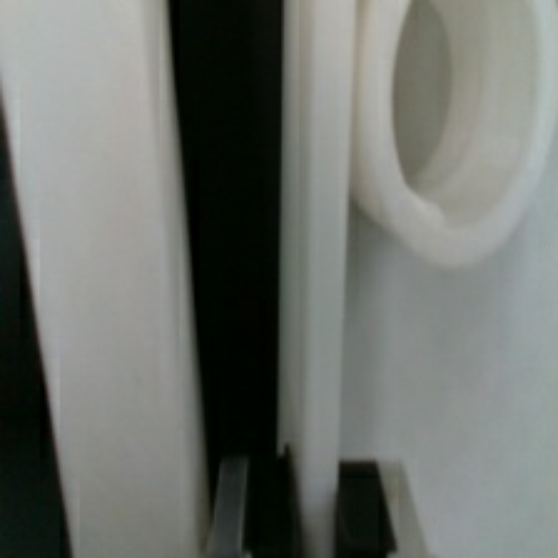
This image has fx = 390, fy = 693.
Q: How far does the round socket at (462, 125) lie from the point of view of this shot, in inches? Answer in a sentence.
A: The depth at the round socket at (462, 125) is 2.9in.
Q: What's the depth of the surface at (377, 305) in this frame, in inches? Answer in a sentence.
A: Looking through the camera, the surface at (377, 305) is about 3.2in away.
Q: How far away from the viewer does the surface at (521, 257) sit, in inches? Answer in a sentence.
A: The surface at (521, 257) sits 3.2in from the camera.
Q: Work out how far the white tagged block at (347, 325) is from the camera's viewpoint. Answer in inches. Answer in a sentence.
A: I can't see the white tagged block here.
